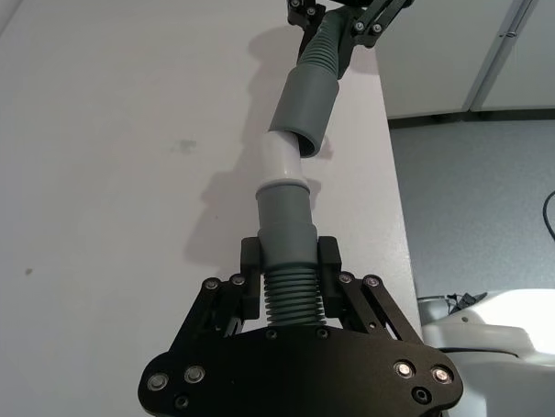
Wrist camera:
Operator: Report the depth value at the open grey cuff at pixel (303, 111). Tell me briefly.
Robot: Maybe 8 inches.
Operator: What is the depth value of the surface at (386, 258)? Tell me briefly.
Robot: Around 11 inches.
Operator: Tell me whether the surface at (120, 262) is closer to the camera than the surface at (547, 296). True or false?
Robot: true
Operator: Compute the norm of the vector from the surface at (120, 262) to the open grey cuff at pixel (303, 111). Tell me briefly.
Robot: Close to 8 inches.
Operator: Can you see whether the surface at (438, 158) or the surface at (117, 169) is farther from the camera? Answer in a sentence.
Robot: The surface at (438, 158) is further.
Operator: Estimate the distance from the camera to the surface at (26, 381). Tell me briefly.
Robot: Around 10 inches.
Operator: Quick one: depth of the surface at (84, 183)? Tell me briefly.
Robot: Approximately 14 inches.
